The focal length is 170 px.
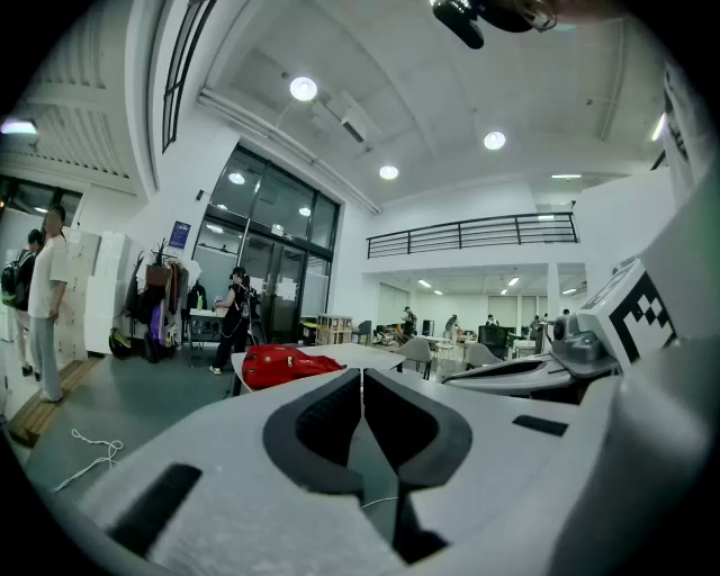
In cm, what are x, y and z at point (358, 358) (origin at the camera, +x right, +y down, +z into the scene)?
(-1.3, 51.6, 118.0)

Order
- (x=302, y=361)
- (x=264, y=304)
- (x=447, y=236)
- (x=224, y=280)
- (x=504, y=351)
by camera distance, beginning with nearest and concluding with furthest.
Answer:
1. (x=302, y=361)
2. (x=504, y=351)
3. (x=224, y=280)
4. (x=264, y=304)
5. (x=447, y=236)

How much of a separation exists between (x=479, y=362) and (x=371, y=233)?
207.30 inches

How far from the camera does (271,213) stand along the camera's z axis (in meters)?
3.610

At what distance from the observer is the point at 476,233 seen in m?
3.723

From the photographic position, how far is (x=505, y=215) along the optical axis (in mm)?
3363

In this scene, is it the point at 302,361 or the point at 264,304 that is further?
the point at 264,304

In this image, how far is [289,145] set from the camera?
3196mm

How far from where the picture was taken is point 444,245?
168.50 inches

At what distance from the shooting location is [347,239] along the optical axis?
514.3 centimetres

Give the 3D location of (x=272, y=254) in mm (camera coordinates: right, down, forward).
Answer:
(-2034, -765, 3672)

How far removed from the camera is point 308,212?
448.0 cm

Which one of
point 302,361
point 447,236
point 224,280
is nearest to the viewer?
point 302,361

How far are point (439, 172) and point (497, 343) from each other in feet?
15.520

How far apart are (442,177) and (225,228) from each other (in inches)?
229.32

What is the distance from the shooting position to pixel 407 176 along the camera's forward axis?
4582 millimetres

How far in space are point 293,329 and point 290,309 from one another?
49.7 centimetres

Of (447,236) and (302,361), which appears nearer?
(302,361)

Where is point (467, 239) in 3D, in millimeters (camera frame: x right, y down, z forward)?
(2809, -1272, 3931)

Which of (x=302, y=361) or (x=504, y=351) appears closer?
(x=302, y=361)

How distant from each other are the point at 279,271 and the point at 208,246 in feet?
5.358

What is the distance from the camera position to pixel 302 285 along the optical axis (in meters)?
4.284

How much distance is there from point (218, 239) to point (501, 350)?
5.378m
